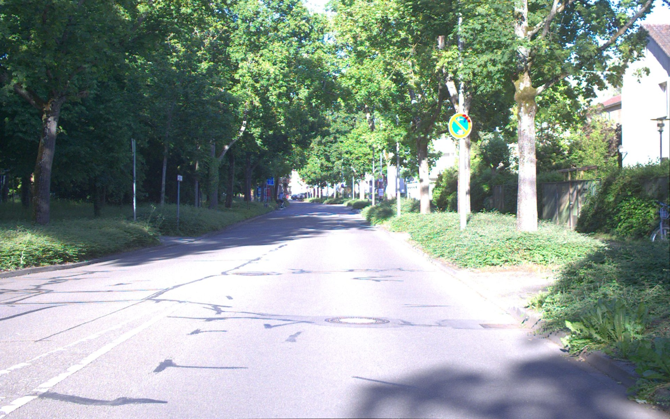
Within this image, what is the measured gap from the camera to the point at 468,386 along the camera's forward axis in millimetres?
9697

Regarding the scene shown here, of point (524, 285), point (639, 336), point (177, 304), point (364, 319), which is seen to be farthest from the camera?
point (524, 285)

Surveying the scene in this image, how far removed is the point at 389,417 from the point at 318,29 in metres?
58.5

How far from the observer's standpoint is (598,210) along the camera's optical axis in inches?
1420

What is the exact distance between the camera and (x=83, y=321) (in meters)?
13.9

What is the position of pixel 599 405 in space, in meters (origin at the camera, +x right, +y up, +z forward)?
(1.96, -1.46, 8.78)

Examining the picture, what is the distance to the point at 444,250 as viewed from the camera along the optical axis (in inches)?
1118

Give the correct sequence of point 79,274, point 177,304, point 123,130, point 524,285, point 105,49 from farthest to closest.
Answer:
1. point 123,130
2. point 105,49
3. point 79,274
4. point 524,285
5. point 177,304

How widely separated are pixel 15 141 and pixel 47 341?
129 feet

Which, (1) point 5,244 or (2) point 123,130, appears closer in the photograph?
(1) point 5,244

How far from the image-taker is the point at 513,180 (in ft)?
187

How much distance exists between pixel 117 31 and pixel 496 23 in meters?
12.7

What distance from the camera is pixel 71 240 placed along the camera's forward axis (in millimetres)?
27092

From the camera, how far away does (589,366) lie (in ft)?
35.9

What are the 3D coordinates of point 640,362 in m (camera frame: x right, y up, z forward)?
(2.62, -1.33, 10.20)

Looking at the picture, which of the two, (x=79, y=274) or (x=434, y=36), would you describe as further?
(x=434, y=36)

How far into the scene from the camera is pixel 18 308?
52.0 feet

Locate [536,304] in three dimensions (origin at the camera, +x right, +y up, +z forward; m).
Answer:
(2.60, -1.26, 15.27)

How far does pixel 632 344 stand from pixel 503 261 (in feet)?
37.9

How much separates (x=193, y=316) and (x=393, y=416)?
6.40m

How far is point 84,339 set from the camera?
12.0 metres

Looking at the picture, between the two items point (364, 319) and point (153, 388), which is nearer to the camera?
point (153, 388)

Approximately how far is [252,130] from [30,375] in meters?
59.0
